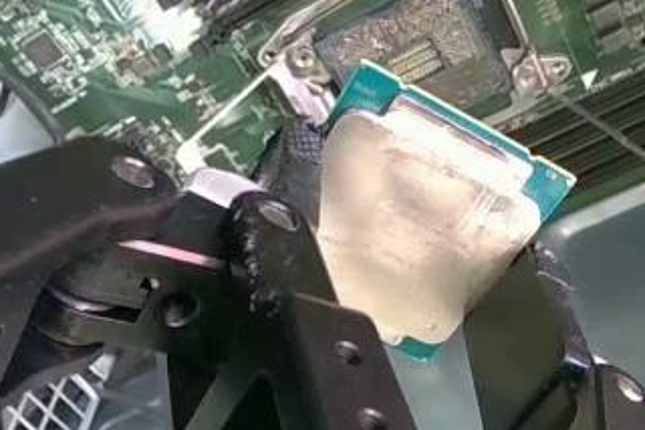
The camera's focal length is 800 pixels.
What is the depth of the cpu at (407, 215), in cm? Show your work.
True size: about 4.0 cm
Endpoints: (319, 165), (503, 271)
Size in the image = sqrt((503 - 319)^2 + (271 - 165)^2) = 212 px
Depth = focal length * true size / size in the image = 800 * 4.0 / 212 = 15.1 cm
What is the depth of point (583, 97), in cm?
30.8
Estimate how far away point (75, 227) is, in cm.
9.0
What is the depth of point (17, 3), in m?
0.293
